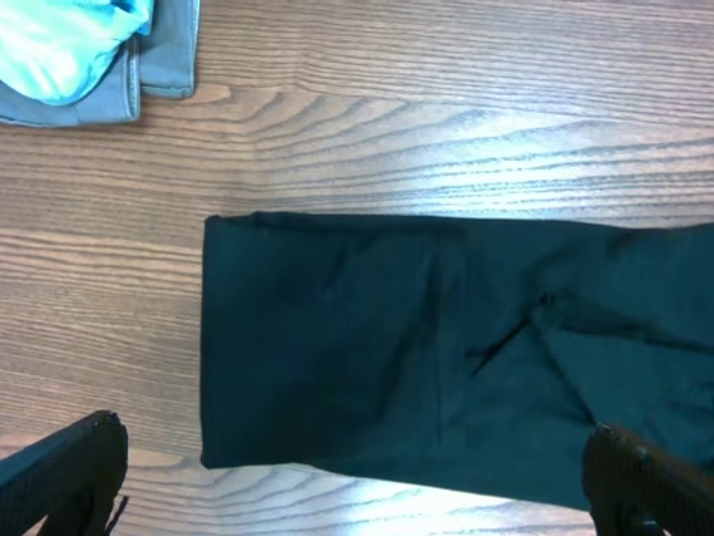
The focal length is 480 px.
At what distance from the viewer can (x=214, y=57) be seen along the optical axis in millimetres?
358

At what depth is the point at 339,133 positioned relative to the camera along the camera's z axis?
356 millimetres

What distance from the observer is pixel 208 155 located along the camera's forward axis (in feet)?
1.186

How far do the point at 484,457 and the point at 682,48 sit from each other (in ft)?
1.064

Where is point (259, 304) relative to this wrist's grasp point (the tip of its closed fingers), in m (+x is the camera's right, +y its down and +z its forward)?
(-0.070, -0.008, 0.255)

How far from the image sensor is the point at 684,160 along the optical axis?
34.1 centimetres

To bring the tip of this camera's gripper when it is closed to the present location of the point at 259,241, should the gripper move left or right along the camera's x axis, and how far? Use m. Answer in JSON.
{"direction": "left", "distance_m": 0.069}

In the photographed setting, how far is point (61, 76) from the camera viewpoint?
0.940 feet

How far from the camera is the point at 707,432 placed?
1.103ft

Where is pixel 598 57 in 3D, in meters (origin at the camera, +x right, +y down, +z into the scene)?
(0.173, -0.150, 0.342)

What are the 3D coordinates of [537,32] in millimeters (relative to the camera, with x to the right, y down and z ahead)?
(130, -169, 344)

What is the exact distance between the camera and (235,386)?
0.352 m

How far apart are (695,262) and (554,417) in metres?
0.144

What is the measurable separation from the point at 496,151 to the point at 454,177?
3.5cm

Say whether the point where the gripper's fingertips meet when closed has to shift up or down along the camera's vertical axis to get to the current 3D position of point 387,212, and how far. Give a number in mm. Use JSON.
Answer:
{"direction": "up", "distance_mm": 75}

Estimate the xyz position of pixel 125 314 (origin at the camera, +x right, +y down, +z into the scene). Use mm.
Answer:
(-178, 36, 371)

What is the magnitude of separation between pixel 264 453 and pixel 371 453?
79 mm

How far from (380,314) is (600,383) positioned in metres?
0.162

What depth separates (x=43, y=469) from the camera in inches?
2.81

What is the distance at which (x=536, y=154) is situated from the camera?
34.7 centimetres

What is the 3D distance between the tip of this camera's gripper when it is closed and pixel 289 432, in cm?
27.5

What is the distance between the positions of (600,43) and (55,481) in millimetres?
396
